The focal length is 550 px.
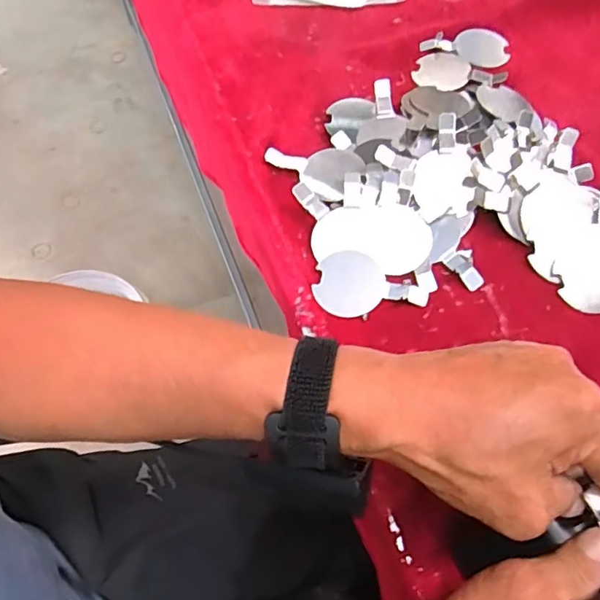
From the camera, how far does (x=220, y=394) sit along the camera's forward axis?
0.839ft

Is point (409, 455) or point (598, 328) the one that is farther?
point (598, 328)

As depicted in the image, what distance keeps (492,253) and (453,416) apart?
214mm

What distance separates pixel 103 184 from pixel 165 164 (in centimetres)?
17.4

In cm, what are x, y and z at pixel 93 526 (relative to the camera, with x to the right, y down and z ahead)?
(-15.2, 16.7, 39.6)

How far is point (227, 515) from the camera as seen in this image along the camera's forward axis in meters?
0.383

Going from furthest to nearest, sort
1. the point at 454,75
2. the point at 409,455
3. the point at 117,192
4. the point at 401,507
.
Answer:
the point at 117,192 > the point at 454,75 > the point at 401,507 > the point at 409,455

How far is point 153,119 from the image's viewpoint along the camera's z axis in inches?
57.56

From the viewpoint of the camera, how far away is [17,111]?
1.525 metres

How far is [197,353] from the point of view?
0.849 ft

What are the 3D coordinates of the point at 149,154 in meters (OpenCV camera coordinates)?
(-0.392, -0.378, 1.432)

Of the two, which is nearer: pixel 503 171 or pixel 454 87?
pixel 503 171

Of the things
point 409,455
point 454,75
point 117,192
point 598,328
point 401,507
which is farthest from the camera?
point 117,192

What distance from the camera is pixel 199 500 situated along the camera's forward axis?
0.389 meters

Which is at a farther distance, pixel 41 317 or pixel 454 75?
pixel 454 75

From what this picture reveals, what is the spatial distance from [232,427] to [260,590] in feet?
0.602

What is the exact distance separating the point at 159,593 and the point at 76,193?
49.45 inches

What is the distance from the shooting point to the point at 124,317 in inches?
10.71

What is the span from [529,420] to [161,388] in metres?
0.170

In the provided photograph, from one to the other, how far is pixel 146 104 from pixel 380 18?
41.80 inches

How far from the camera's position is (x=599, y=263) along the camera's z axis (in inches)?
16.48

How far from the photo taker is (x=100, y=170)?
1449 millimetres

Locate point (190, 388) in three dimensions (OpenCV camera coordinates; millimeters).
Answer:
(-52, 42, 257)
